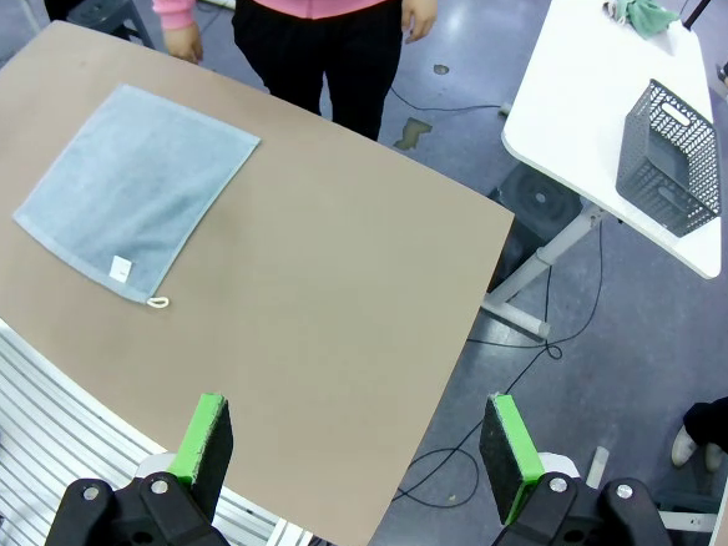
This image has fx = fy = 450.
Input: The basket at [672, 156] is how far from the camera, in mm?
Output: 904 mm.
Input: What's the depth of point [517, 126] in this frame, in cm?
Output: 84.7 cm.
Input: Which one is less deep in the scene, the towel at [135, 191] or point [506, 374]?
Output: The towel at [135, 191].
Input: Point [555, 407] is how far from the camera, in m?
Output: 1.545 m.
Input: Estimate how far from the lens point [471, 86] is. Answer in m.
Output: 2.098 m.
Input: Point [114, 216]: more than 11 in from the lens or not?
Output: Yes.
